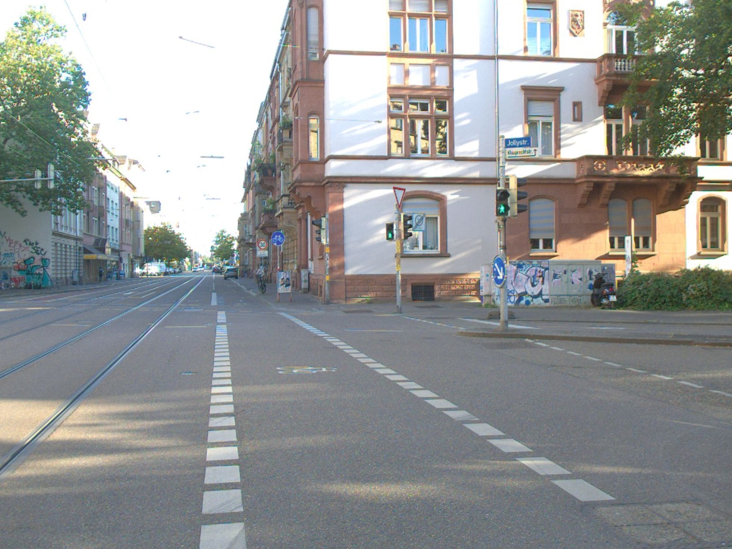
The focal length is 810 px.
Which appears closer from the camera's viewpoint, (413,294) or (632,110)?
(413,294)

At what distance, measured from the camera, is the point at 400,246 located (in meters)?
27.5

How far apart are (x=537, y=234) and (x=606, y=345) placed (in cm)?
1948

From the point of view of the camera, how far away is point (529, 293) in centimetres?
2922

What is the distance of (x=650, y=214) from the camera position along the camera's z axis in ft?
115

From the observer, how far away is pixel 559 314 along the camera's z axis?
2572 centimetres

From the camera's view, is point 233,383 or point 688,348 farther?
point 688,348

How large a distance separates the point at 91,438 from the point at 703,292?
23.8 m

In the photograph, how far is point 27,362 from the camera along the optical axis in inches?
534

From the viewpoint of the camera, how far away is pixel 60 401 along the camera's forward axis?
31.3 feet

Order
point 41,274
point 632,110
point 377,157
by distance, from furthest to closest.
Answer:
point 41,274, point 632,110, point 377,157

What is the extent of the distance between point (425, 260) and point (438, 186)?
9.76ft

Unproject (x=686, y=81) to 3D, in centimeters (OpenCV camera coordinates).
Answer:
(1083, -622, 2718)

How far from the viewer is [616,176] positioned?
33.2 m

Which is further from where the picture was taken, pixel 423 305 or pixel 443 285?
pixel 443 285

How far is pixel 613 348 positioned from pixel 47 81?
5176 cm

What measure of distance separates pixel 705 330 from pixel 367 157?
16820 mm

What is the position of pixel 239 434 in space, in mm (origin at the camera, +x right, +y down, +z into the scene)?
(-1140, 1369, 7276)

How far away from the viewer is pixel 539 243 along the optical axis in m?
34.1

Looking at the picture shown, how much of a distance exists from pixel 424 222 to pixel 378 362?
16.1 metres

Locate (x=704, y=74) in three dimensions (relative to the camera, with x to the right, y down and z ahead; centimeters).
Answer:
(1133, -638, 2696)

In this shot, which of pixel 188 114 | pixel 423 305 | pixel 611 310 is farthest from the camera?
pixel 423 305

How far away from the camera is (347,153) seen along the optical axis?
32.5 m
